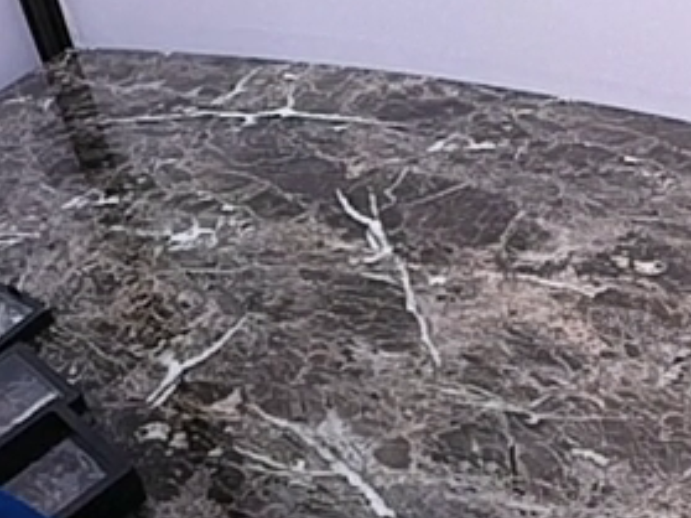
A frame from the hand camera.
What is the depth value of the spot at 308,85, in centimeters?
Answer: 66
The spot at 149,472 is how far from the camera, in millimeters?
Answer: 354
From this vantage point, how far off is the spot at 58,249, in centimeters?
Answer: 52
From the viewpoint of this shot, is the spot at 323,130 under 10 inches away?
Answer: No
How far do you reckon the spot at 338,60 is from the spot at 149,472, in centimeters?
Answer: 43
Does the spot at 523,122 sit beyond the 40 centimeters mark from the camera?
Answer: Yes
